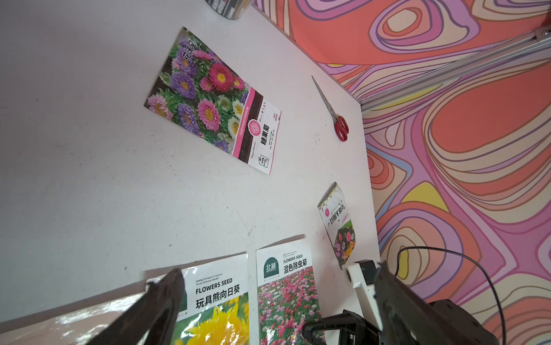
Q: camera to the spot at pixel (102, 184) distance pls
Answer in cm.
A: About 15.8cm
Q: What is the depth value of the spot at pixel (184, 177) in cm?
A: About 20.6cm
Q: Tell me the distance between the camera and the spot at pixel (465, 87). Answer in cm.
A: About 55.6cm
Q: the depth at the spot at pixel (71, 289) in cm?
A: About 13.8cm
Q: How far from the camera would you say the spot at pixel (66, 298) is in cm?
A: About 13.6cm
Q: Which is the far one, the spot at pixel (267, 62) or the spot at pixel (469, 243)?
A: The spot at pixel (469, 243)
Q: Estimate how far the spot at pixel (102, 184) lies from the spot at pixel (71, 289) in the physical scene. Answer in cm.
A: About 7.2cm
